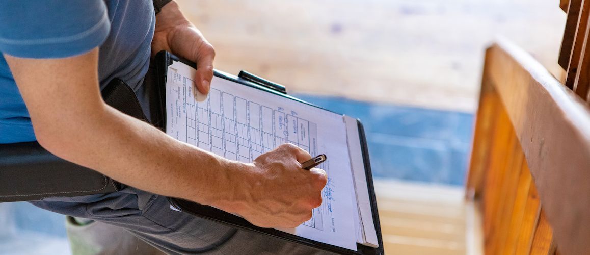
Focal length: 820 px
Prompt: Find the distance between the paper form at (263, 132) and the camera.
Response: Roughly 100.3 centimeters

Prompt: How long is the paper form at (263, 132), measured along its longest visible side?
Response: Roughly 28.0 centimeters

